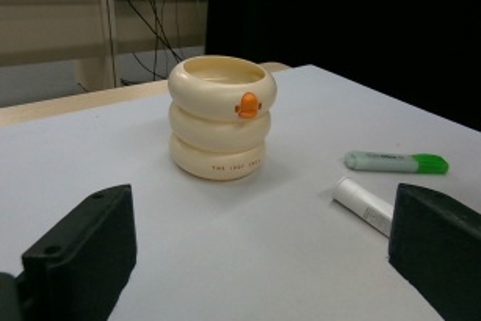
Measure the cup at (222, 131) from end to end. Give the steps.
Actual size ≈ 12.1 cm
Opposite edges: (222, 57), (222, 180)
Size in the image = 180 - 57 = 123 px
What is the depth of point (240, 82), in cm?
32.9
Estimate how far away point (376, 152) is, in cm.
42.3
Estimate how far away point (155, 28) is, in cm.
180.4
